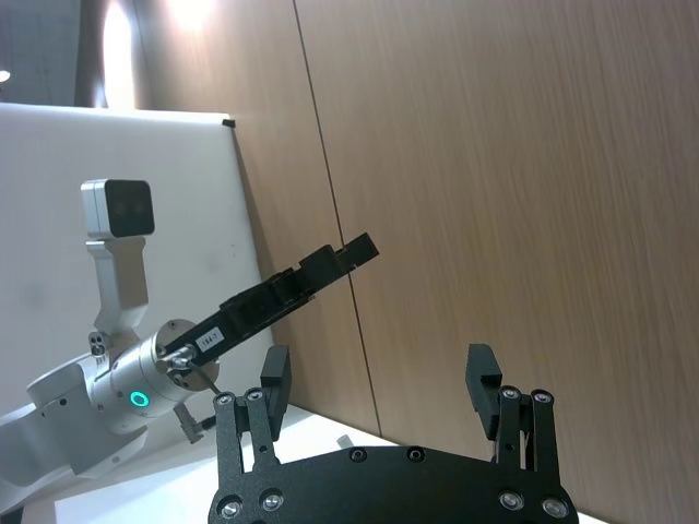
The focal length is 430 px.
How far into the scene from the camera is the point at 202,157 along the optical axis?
3.034 feet

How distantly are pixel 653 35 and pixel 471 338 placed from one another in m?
0.346

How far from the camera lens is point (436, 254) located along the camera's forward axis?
1.802 ft

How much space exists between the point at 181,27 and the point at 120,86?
912 millimetres

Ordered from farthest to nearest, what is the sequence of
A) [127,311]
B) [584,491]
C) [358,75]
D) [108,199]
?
[358,75] > [584,491] > [127,311] > [108,199]

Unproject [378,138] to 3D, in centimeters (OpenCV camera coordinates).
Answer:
(3.7, -17.2, 59.5)

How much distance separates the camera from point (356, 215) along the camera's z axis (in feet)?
2.194

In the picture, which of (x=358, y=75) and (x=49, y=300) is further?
(x=49, y=300)

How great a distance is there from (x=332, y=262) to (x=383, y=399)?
1.646ft

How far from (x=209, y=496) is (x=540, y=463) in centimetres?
65.0

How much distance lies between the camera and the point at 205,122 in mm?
937

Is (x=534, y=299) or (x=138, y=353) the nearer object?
(x=138, y=353)

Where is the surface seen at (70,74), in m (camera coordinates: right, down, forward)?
(-2.104, -1.405, 3.180)

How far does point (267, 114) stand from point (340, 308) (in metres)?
0.407

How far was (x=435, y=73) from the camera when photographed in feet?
1.635

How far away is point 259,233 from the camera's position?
956 mm

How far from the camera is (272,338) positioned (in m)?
0.991

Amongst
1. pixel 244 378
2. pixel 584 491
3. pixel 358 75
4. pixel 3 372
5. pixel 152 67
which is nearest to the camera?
pixel 584 491

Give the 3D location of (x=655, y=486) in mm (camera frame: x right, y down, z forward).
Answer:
(274, 202, 384)

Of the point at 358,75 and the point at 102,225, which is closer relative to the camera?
the point at 102,225

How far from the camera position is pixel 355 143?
0.637m

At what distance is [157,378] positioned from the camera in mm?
290

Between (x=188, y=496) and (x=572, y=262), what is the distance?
630mm
